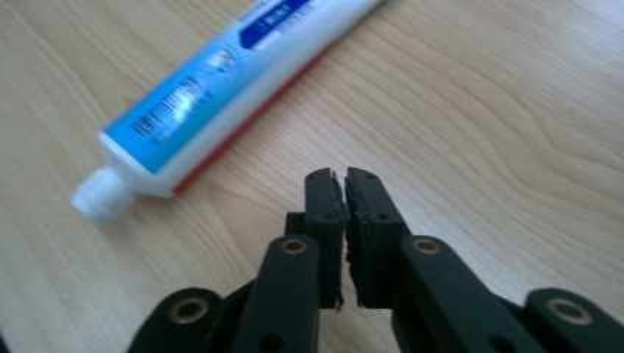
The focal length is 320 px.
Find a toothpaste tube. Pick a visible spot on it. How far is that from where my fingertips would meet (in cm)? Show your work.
Where the fingertips would meet: pixel (336, 194), depth ≈ 11.2 cm
Toothpaste tube: pixel (172, 133), depth ≈ 12.5 cm
Ahead = object depth − fingertip depth = 12.5 − 11.2 = 1.3 cm
Right of the fingertips ≈ -6.3 cm
Down from the fingertips ≈ -2.3 cm
Total distance = √(ahead² + right² + down²) = √(1.3² + (-6.3)² + (-2.3)²) = 6.8 cm
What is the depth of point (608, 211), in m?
0.135
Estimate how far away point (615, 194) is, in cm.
13.7
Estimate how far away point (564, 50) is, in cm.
16.5
